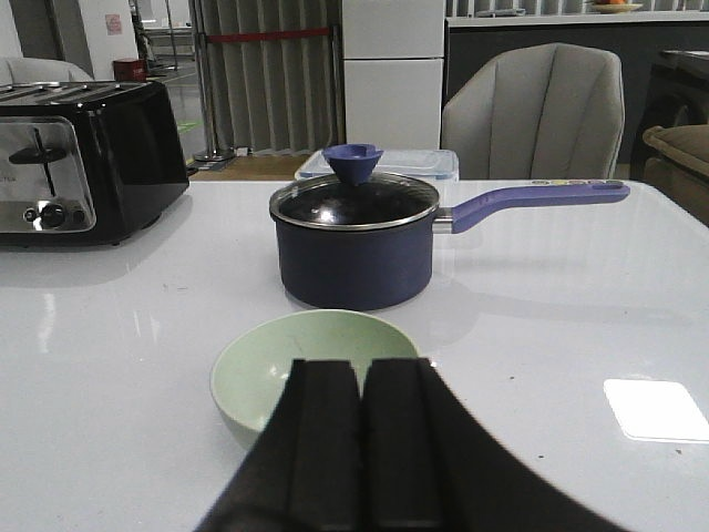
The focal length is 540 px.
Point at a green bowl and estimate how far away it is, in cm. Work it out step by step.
Pixel: (249, 371)
Opposite edges: (218, 405), (381, 319)
Size in pixels = √((381 − 218)² + (405 − 319)²) = 184 px
Physical size ≈ 12.8 cm
Distance = focal length × physical size ÷ size in pixels = 540 × 12.8 ÷ 184 = 37.6 cm
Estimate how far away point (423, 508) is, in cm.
7.8
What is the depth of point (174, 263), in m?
0.642
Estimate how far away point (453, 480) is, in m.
0.078
